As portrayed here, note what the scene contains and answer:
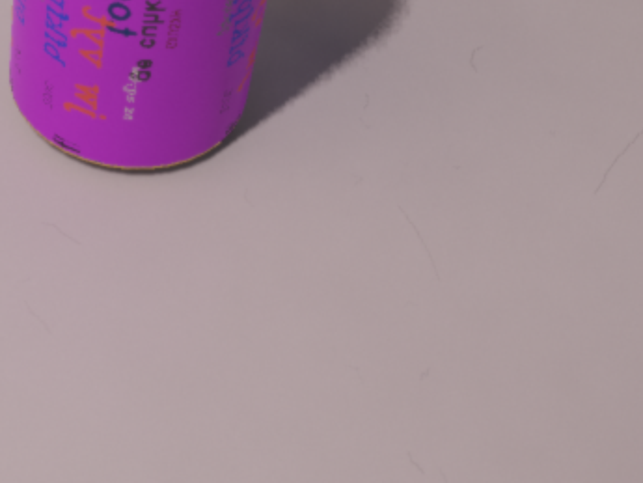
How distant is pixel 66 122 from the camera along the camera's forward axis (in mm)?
421

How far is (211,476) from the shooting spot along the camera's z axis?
0.381m

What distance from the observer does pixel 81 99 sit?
16.23 inches

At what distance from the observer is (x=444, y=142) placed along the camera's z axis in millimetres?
462
